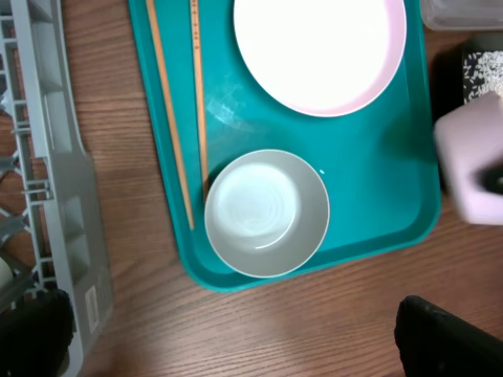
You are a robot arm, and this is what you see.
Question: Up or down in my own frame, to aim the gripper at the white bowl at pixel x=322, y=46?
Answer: Up

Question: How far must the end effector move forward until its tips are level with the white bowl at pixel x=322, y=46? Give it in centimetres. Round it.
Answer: 32cm

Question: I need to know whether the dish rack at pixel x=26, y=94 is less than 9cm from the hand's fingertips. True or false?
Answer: False

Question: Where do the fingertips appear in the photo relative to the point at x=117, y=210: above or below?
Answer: Below

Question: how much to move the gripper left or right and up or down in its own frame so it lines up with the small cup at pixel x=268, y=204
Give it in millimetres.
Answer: Right 35mm; down 100mm

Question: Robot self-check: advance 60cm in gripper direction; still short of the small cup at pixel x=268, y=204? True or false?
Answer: False

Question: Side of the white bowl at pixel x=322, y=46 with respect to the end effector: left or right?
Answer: Right

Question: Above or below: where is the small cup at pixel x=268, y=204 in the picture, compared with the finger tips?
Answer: Above

